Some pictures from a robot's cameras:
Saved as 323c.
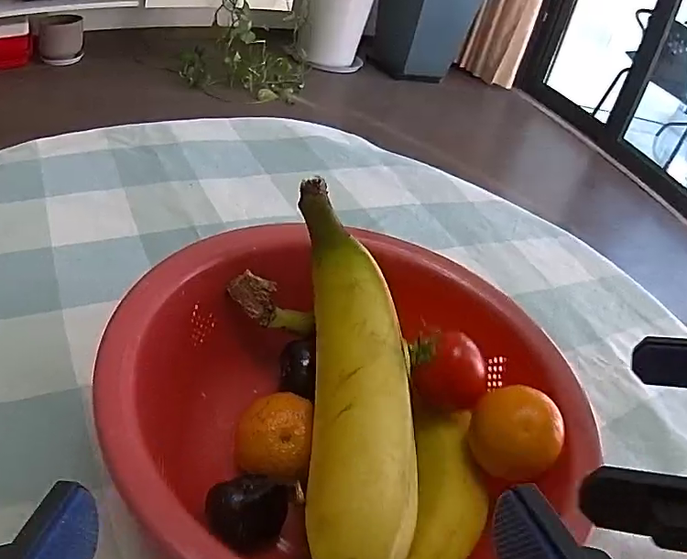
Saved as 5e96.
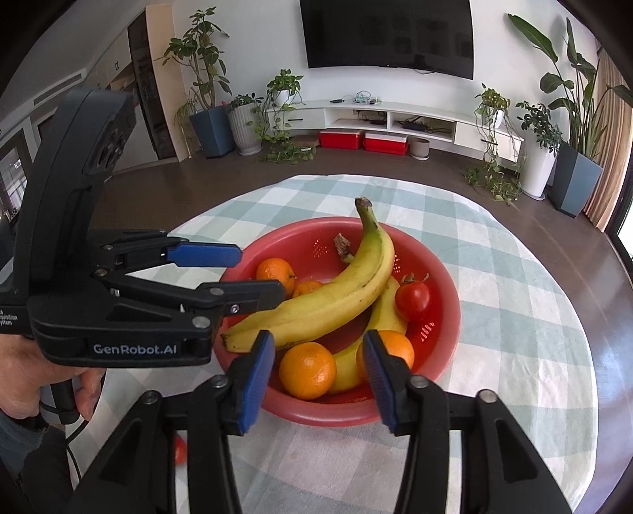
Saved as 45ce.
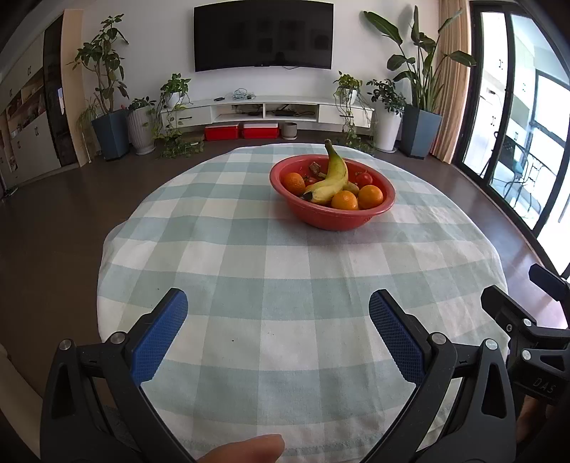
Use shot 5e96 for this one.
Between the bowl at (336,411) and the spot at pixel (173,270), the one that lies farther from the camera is the spot at pixel (173,270).
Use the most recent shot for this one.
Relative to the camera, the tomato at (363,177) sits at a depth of thirty-four centimetres.
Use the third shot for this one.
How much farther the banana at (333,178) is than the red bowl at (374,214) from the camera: seven centimetres.
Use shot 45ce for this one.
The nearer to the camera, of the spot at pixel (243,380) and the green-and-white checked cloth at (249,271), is the spot at pixel (243,380).
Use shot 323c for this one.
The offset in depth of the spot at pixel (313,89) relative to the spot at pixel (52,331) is one hundred sixty-three centimetres.
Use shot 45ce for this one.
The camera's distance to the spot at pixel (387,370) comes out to sixteen centimetres.
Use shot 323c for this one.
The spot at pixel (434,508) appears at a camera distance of twenty centimetres.
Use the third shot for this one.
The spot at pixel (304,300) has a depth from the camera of twenty-three centimetres.
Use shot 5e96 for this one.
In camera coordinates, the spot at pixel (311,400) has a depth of fifteen centimetres.
